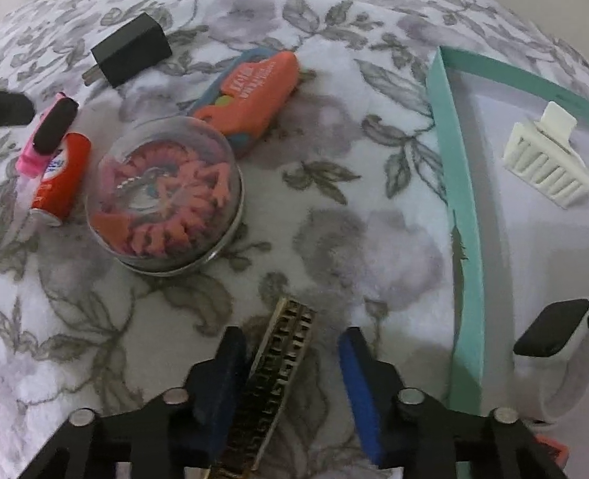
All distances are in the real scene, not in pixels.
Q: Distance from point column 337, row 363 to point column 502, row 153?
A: 15.3 cm
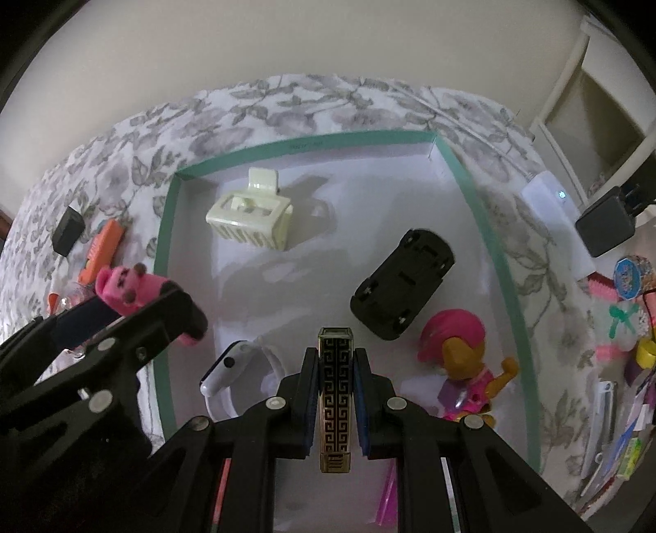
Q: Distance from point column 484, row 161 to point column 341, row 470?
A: 30.4 cm
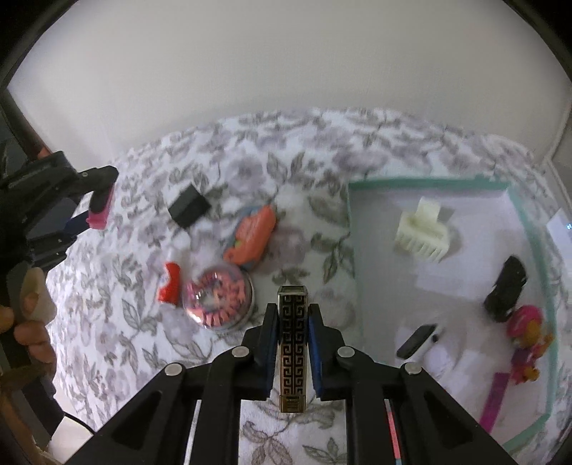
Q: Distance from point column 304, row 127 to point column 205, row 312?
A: 31.8 cm
